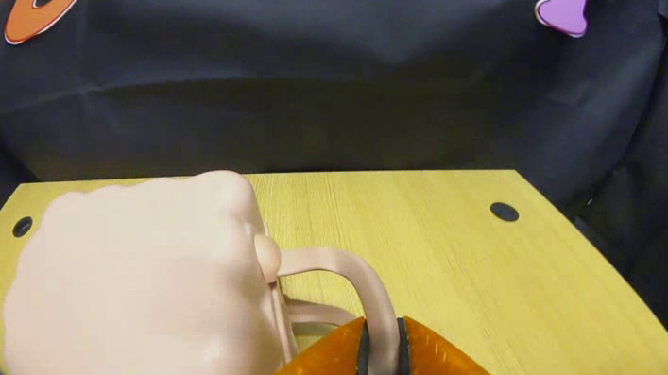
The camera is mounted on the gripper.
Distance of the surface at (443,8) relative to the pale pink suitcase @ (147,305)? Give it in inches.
18.8
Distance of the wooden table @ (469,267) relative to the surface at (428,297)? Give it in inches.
3.5
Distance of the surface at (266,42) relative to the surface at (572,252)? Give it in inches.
24.4
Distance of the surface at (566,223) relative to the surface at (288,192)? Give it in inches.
21.1
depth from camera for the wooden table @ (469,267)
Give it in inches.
14.8
